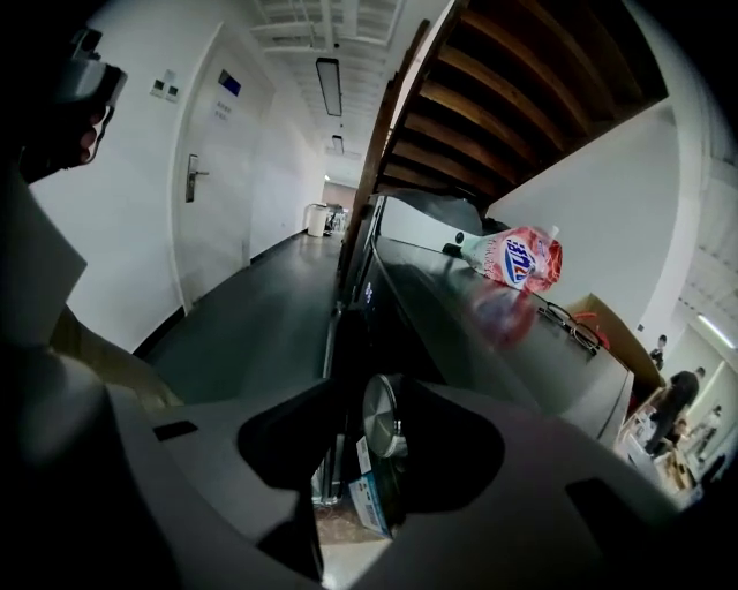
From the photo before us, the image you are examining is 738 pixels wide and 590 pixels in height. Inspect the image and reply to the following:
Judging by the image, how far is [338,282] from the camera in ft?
7.214

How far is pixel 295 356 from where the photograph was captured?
1.036 meters

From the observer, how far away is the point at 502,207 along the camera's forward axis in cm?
144.3

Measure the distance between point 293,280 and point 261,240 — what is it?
900 mm

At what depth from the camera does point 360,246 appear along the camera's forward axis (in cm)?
108.1

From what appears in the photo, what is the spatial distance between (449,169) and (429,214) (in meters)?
1.167

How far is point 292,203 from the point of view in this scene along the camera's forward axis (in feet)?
9.879

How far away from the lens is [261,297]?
1.474m

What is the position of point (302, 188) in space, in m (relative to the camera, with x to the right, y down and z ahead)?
(-1.488, -2.399, 3.371)

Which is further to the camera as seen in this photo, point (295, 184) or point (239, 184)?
point (295, 184)

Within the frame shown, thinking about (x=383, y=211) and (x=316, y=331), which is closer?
(x=383, y=211)

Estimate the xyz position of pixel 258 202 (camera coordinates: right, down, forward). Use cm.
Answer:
(-138.6, -117.7, 180.8)

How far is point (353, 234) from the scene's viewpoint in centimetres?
181.8

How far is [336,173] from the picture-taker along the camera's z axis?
15.098 ft

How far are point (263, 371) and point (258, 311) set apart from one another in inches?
24.17

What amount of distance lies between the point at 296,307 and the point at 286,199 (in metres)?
2.313

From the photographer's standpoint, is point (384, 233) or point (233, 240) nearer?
point (384, 233)
